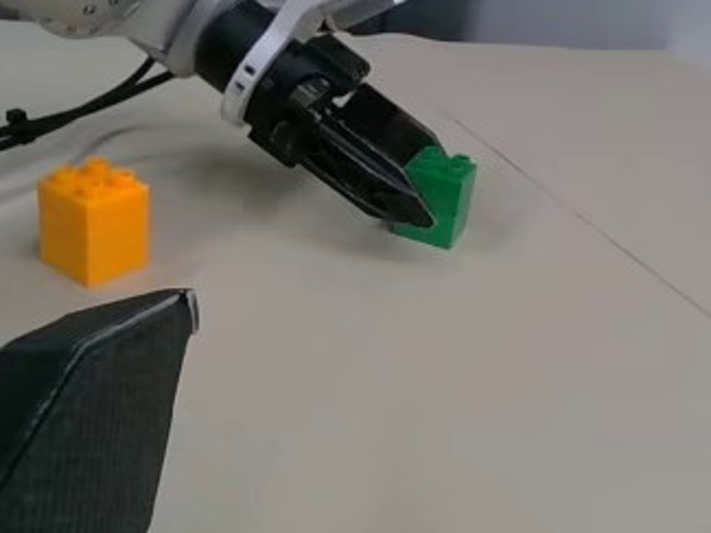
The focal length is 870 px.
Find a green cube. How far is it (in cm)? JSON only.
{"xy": [445, 178], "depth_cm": 41.5}
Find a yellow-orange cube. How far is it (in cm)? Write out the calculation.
Location: (95, 206)
Edges: (92, 158), (92, 285)
Size in the image = 285 - 158 = 127 px
True size ≈ 5.0 cm
Depth = focal length × true size / size in the image = 870 × 5.0 / 127 = 34.3 cm
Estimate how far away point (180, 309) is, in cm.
9.6
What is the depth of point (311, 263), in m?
0.388
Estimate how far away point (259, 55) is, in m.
0.388
